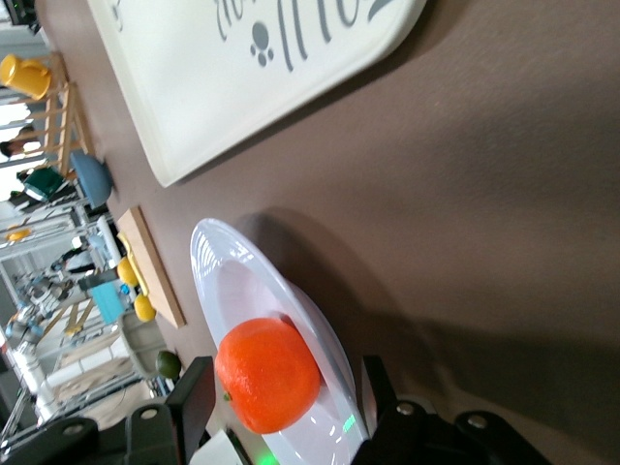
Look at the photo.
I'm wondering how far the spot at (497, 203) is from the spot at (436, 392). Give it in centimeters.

about 9.7cm

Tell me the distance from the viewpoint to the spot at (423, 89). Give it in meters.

about 0.119m

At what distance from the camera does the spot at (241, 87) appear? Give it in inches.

about 8.1in

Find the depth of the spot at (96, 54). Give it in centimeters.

about 51.5cm

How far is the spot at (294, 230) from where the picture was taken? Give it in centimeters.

about 22.1cm

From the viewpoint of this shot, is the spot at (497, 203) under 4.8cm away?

no

